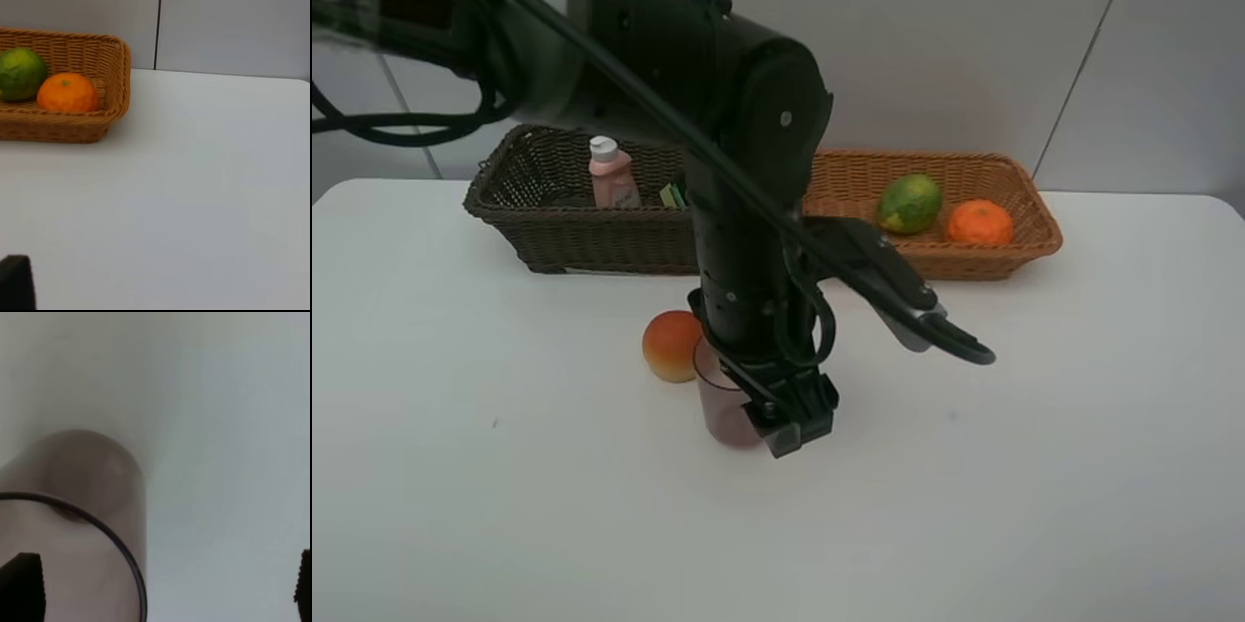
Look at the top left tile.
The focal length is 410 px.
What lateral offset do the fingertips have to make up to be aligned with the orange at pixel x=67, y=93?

The left/right displacement of the orange at pixel x=67, y=93 relative to the tool tip is 13.8 centimetres to the left.

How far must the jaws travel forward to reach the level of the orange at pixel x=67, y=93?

Projected onto the approach axis, the distance from the fingertips to the orange at pixel x=67, y=93 comes to 40.8 centimetres.

